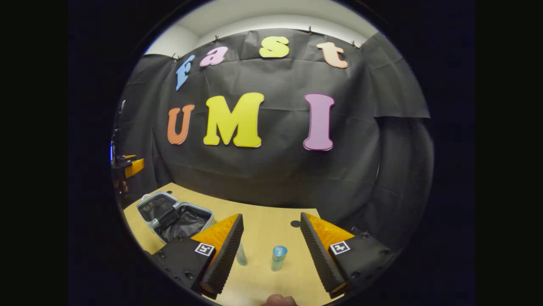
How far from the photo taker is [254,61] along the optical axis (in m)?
0.596

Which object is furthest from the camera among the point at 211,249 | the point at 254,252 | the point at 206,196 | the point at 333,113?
the point at 206,196

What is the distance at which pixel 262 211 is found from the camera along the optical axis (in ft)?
2.451

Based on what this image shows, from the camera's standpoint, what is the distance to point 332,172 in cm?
69.2

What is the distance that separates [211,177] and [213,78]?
0.713 metres

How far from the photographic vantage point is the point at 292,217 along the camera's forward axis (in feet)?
2.279

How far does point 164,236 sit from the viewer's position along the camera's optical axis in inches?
14.93

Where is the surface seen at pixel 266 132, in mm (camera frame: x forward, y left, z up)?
(687, 14, 190)

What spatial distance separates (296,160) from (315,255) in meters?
0.632

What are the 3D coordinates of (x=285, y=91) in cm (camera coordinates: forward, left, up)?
(62.0, -8.3, 43.3)

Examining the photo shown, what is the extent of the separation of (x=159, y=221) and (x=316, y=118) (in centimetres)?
91.2

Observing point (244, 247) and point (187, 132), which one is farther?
point (187, 132)

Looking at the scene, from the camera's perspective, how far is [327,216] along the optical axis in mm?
768

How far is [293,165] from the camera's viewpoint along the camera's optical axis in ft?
2.319

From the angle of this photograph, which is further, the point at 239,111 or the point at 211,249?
the point at 239,111

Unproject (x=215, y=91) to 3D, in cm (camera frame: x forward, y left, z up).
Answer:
(68.0, 32.4, 50.3)

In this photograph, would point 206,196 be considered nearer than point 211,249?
No

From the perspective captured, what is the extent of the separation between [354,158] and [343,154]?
7.3 centimetres

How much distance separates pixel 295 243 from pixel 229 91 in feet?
3.043

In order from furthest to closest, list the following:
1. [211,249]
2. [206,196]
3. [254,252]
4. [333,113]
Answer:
1. [206,196]
2. [333,113]
3. [254,252]
4. [211,249]

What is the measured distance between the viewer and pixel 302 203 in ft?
2.501

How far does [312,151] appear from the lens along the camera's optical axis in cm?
67.8

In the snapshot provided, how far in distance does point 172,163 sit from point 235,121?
634 millimetres
